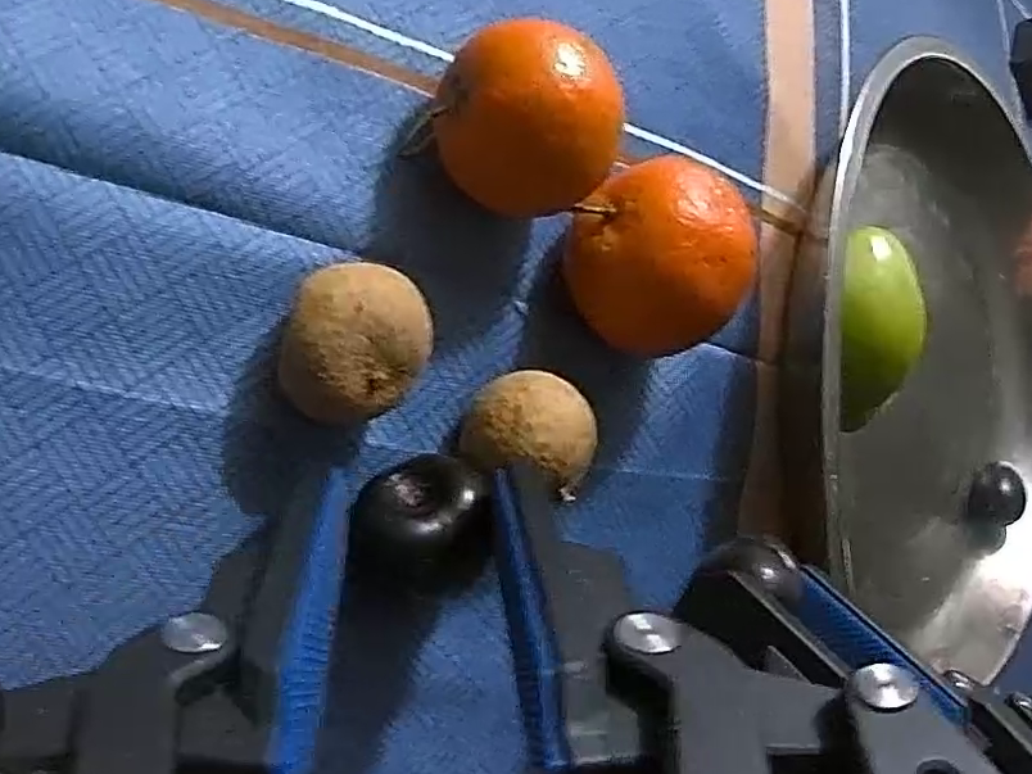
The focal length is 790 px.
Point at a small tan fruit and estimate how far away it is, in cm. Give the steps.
Position in the image: (357, 336)
Edge pixels: (336, 424), (376, 265)
Apparent size = √((376 − 336)² + (424 − 265)²) = 164 px
True size ≈ 2.6 cm
Distance = focal length × true size / apparent size = 790 × 2.6 / 164 = 12.5 cm
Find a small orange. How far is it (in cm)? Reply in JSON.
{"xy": [656, 261], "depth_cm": 13.7}
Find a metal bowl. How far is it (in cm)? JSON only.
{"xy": [935, 163], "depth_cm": 24.9}
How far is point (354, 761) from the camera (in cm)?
12.8
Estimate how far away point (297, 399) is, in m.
0.125
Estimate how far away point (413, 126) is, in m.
0.150
